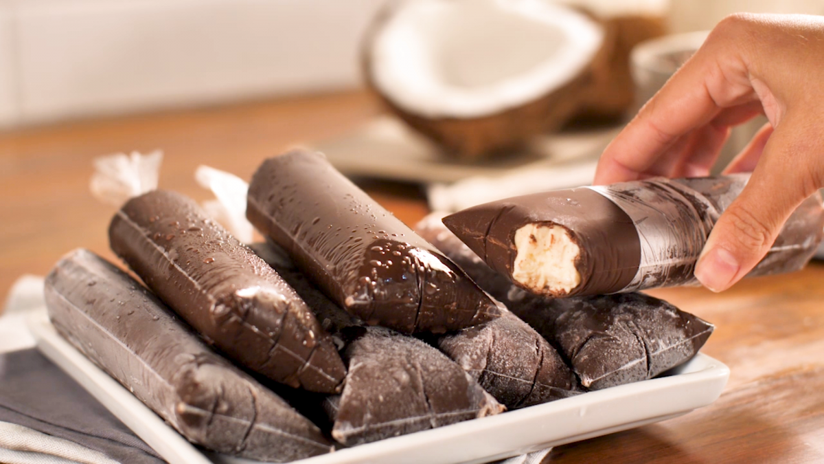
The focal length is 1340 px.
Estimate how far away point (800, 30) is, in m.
0.54
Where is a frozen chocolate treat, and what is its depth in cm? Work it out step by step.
Pixel: (590, 321)
Edge pixels: (417, 232), (684, 361)
Size in pixels = √((684 - 417)² + (361 - 232)²) = 297 px
Real size ≈ 11.0 cm
Depth = focal length × real size / size in pixels = 1340 × 11.0 / 297 = 49.6 cm
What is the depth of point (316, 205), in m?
0.51
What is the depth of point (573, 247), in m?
0.47
